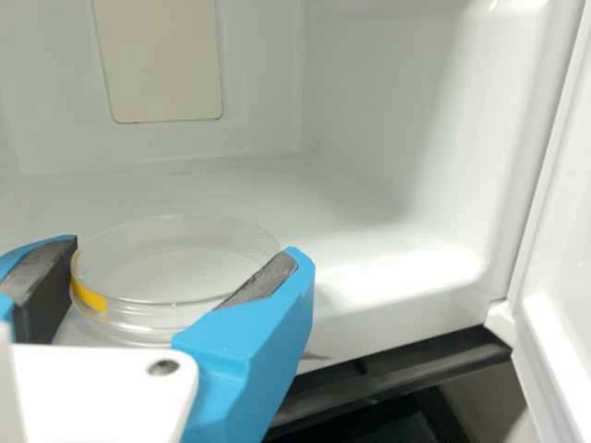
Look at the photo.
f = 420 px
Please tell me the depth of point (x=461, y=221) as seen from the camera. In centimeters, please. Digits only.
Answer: 22.6
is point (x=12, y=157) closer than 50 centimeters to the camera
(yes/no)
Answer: Yes
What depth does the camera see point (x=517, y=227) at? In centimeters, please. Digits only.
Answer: 20.6
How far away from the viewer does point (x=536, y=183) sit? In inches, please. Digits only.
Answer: 7.7
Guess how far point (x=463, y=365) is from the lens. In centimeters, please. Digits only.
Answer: 21.5
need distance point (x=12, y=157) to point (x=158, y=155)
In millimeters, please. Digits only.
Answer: 121
